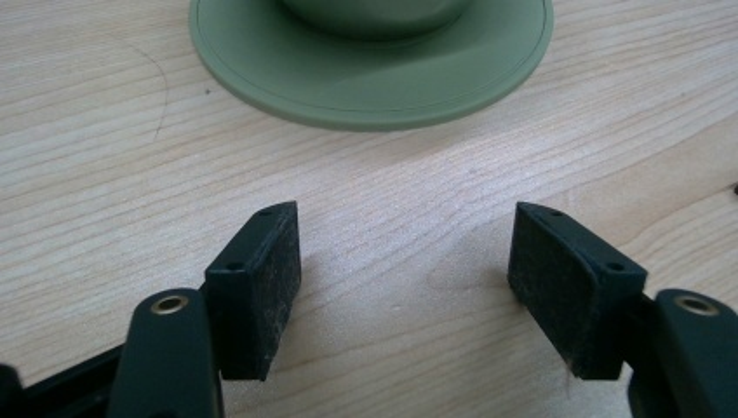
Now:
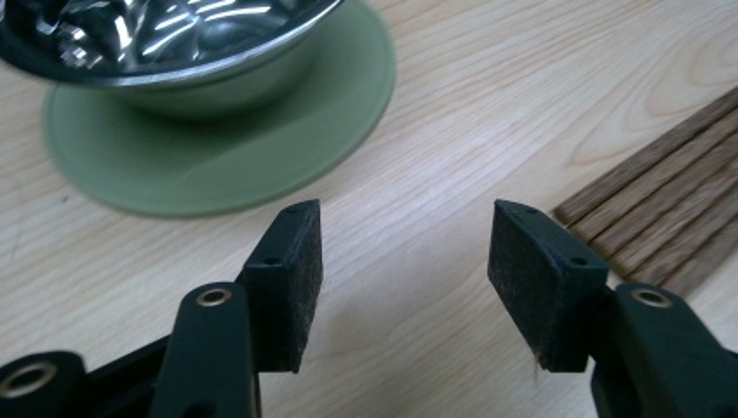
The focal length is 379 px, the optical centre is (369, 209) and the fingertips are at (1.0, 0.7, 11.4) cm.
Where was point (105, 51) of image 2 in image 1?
out of view
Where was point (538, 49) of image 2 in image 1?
[709, 26]
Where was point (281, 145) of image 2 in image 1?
[434, 73]
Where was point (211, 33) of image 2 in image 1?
out of view
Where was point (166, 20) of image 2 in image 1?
out of view
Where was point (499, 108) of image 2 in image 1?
[667, 76]
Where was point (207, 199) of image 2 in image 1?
[352, 114]
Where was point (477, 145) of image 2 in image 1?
[644, 108]
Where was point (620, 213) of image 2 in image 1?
out of view
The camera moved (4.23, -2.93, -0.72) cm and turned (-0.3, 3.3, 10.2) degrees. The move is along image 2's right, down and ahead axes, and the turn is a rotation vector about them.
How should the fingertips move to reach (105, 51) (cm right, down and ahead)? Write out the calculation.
Match in image 1: out of view, so can't triangulate
Depth by eye ≈ 15.6 cm
Right of the camera ≈ -11.0 cm
Down from the camera ≈ -6.6 cm
From the fingertips = (right, down, depth) - fingertips = (-11.0, -6.6, 15.6) - (1.0, 0.7, 11.4) = (-12.0, -7.3, 4.2) cm
Would closing now pinch that exact spot? no
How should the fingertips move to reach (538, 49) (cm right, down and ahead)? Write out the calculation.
Match in image 1: (709, 26)
Lens distortion: small
Without the rotation = (709, 26) rotated by (0.3, -3.3, -10.2) degrees = (637, -21)
Disparity in x = 637 - 538 = 99 px
Pixels from centre = 637 - 369 = 268 px
Depth = (focal length * move right - pixels from centre * move ahead) / disparity = (379 * 4.23 - 268 * (-0.72)) / 99 = (1603.17 - (-192.96)) / 99 = 1796.13 / 99 = 18.1 cm
Right of the camera = (x - centre x) * depth / focal length = (538 - 369) * 18.1 / 379 = 8.1 cm
Down from the camera = (y - centre y) * depth / focal length = (49 - 209) * 18.1 / 379 = -7.6 cm
From the fingertips = (right, down, depth) - fingertips = (8.1, -7.6, 18.1) - (1.0, 0.7, 11.4) = (7.1, -8.3, 6.7) cm
Would closing now pinch that exact spot? no
